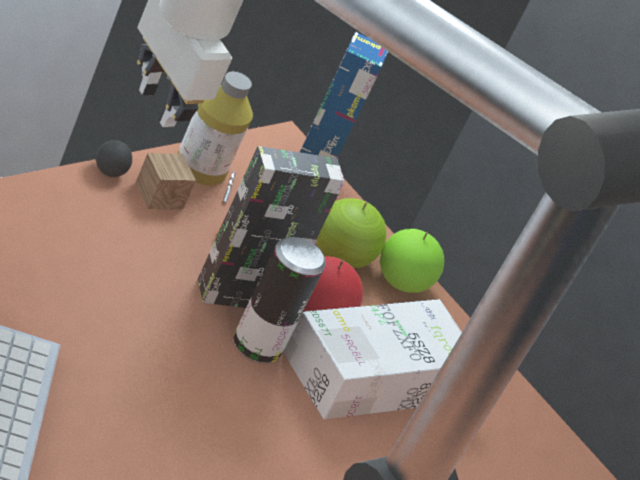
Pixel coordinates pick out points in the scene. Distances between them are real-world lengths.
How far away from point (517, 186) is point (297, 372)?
26.65 inches

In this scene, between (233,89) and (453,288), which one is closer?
(233,89)

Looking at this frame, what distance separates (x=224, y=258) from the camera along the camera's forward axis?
6.954ft

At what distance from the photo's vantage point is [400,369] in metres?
2.099

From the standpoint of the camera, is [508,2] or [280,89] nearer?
[280,89]

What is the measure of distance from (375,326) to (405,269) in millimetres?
137

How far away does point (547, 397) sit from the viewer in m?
2.736

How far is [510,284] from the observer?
165.6 centimetres

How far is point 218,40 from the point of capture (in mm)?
2005

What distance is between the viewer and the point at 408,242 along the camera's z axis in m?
2.261

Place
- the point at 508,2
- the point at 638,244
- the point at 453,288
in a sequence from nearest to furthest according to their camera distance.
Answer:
the point at 638,244 → the point at 453,288 → the point at 508,2

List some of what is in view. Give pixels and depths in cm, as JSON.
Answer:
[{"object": "block", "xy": [165, 181], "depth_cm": 222.0}, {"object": "box", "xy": [345, 97], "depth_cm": 230.5}]

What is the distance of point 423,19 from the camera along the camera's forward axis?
1722 millimetres

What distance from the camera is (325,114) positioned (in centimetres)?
232.3

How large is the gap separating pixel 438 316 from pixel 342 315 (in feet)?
0.382

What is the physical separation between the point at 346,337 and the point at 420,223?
2.504 ft

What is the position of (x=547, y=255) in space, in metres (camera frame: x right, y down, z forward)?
(0.177, 0.012, 1.625)

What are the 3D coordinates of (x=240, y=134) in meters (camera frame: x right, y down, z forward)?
(-0.087, -0.115, 2.275)
